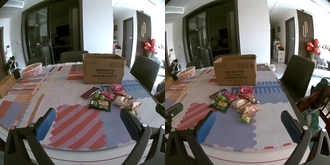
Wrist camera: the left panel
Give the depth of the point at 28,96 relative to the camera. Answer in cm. approximately 38.5 cm
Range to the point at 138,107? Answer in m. approximately 0.236 m
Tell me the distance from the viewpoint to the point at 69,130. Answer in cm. approximately 22.0 cm
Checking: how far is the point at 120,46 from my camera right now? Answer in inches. approximately 127.5 in
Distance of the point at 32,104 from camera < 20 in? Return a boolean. true
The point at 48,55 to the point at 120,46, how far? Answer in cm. approximately 326.6 cm
